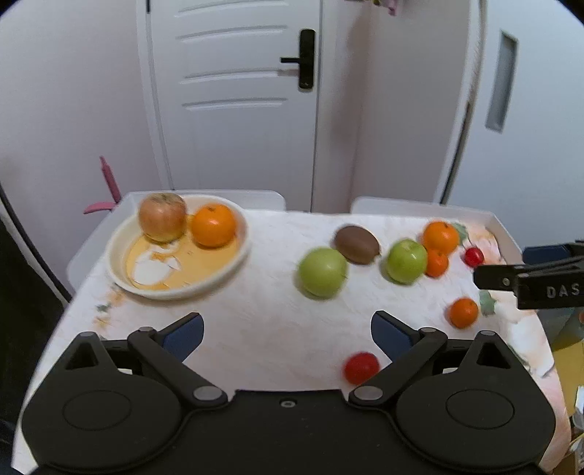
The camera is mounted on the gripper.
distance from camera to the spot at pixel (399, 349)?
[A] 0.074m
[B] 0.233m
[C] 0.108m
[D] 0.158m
[C] 0.108m
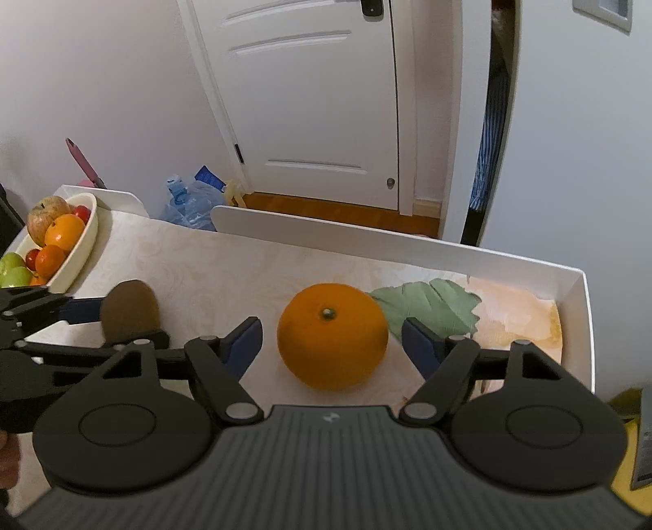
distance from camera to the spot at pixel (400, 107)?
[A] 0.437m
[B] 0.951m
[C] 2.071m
[B] 0.951m
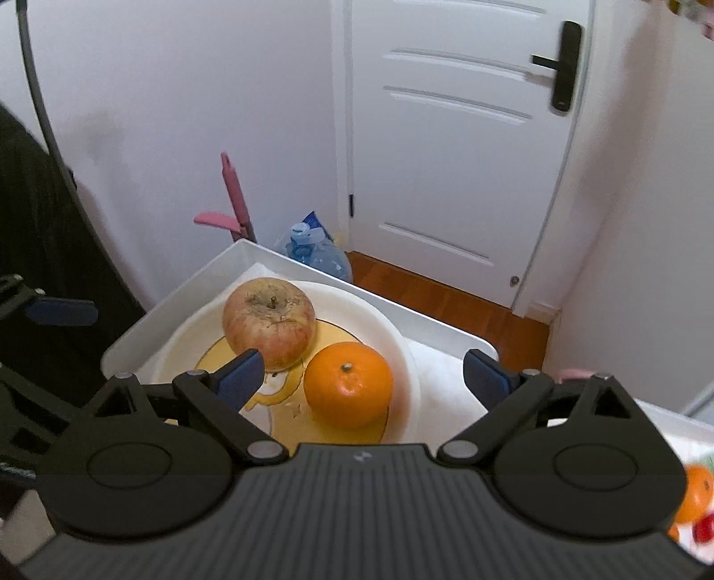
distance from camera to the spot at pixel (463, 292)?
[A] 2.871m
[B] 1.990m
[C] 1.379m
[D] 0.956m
[C] 1.379m
